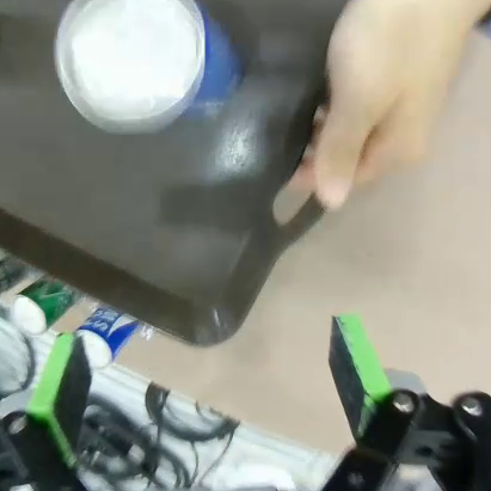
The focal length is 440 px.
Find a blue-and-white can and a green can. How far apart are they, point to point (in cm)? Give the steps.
Blue-and-white can: at (108, 330), depth ≈ 43.6 cm
Green can: at (44, 300), depth ≈ 43.7 cm
Offset in the image plane ≈ 7.8 cm
Depth offset = 43.7 - 43.6 = 0.1 cm
Total distance = sqrt(offset in the image plane^2 + depth offset^2) = sqrt(7.8^2 + 0.1^2) = 7.8 cm
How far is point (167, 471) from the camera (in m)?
0.81
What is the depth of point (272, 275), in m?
0.52
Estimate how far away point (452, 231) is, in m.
0.47
